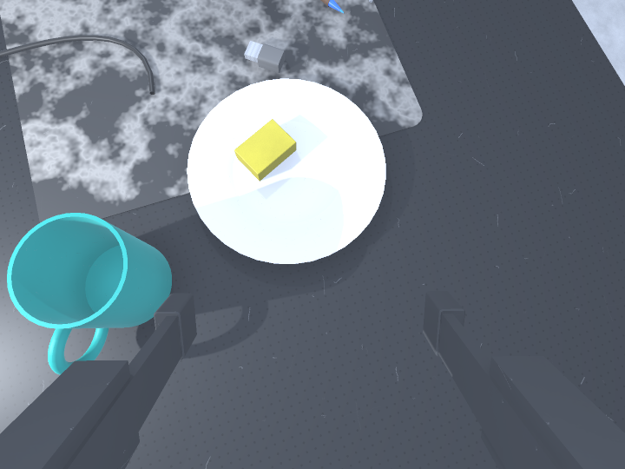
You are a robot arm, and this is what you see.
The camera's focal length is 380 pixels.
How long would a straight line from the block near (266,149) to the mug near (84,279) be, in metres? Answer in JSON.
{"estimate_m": 0.211}
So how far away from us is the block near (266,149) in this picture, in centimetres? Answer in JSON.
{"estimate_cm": 37.9}
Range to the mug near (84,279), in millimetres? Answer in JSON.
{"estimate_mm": 361}
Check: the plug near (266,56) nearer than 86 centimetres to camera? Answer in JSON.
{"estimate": true}
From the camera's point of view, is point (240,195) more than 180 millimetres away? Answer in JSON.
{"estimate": true}
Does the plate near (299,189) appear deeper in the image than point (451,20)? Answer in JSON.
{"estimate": false}
